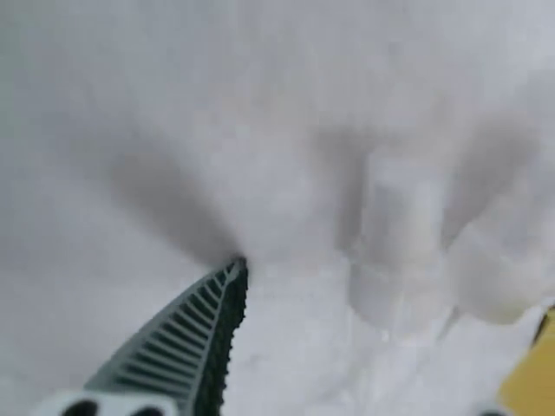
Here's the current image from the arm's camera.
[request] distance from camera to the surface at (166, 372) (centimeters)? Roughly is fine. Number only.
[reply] 9
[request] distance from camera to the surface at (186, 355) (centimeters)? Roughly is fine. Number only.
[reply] 9
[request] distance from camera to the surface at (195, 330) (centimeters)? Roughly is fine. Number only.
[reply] 10
